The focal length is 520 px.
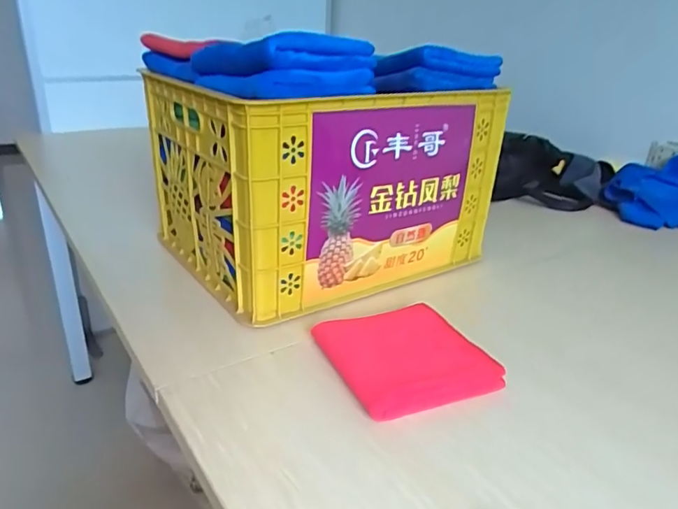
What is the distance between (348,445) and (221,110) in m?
0.414

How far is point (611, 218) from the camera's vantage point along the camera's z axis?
49.55 inches

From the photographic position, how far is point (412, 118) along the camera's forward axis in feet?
2.434

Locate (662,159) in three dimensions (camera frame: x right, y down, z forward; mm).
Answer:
(901, -265, 1452)

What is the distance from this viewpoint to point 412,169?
0.776 meters

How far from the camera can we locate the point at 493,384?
22.99 inches

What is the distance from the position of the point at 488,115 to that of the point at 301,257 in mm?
411

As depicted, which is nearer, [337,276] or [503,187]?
[337,276]

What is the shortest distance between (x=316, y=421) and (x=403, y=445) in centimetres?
8.8

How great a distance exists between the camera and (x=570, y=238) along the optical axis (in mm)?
1146

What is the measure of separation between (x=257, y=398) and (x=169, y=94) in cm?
50.2

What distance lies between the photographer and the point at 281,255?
682mm

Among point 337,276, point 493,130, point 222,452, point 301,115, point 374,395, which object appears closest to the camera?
point 222,452

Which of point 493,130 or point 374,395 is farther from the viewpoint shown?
point 493,130

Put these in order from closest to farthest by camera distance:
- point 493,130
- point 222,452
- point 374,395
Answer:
point 222,452, point 374,395, point 493,130

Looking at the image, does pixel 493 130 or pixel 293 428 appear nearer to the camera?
pixel 293 428

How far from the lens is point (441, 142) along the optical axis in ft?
2.620

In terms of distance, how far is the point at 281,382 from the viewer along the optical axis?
0.579 meters

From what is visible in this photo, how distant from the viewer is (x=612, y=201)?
1.338m

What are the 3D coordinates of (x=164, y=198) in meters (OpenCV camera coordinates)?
(-0.312, -0.101, 0.935)

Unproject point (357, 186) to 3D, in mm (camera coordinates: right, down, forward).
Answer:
(25, -94, 718)

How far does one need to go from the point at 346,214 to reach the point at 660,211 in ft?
3.179

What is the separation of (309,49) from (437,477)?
51.5 centimetres
